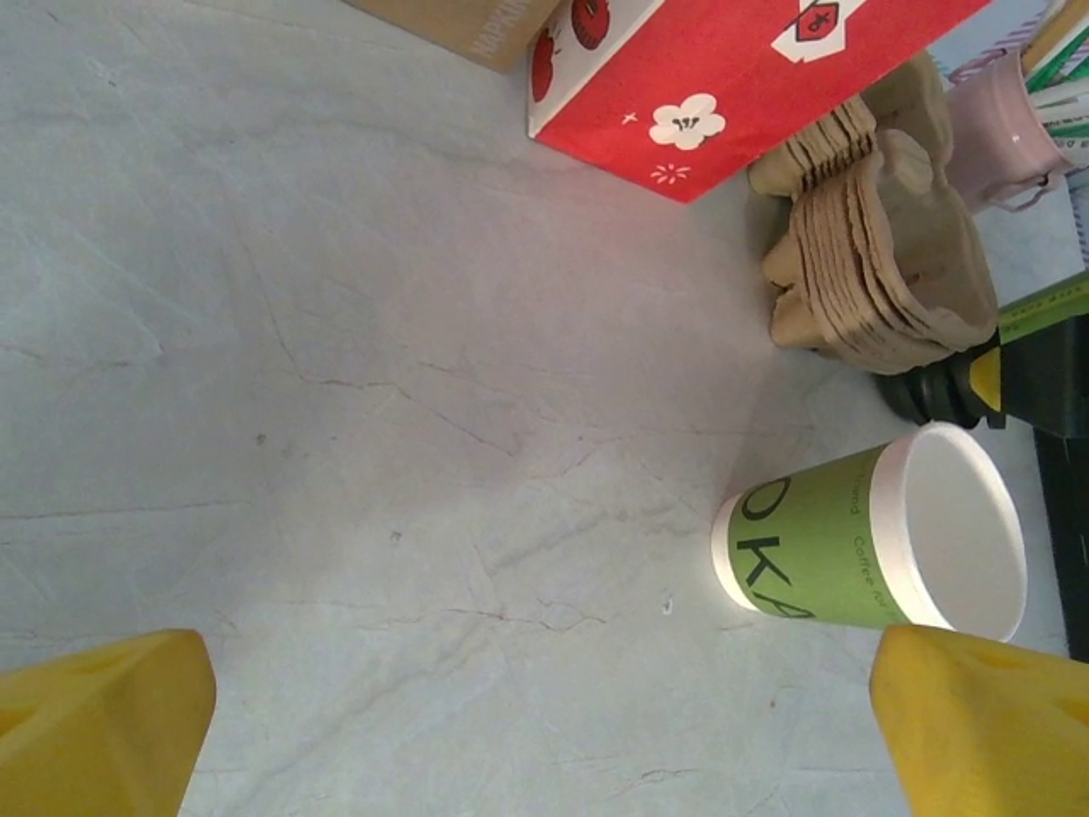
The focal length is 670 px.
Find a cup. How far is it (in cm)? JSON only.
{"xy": [897, 531], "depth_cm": 24.2}
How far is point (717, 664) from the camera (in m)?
0.321
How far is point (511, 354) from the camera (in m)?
0.303
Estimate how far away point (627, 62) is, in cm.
28.9
